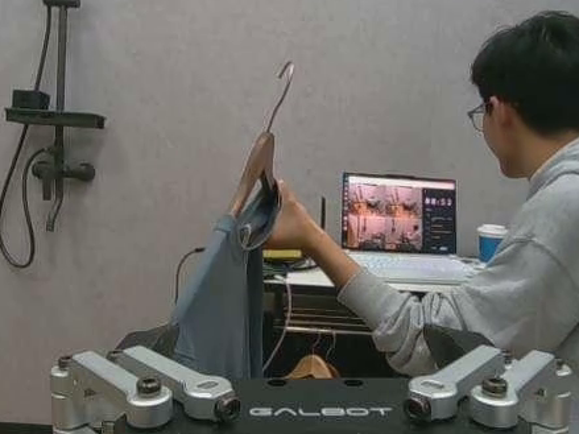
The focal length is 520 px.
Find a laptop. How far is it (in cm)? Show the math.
Location: (398, 218)
Endpoints: (342, 226), (455, 230)
Apparent span = √((455 − 342)² + (230 − 226)²) = 113 px
Actual span ≈ 34.3 cm
Distance = focal length × actual span / apparent span = 520 × 34.3 / 113 = 157.8 cm
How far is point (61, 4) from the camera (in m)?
1.582
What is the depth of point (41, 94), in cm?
158.3
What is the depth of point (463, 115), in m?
1.646
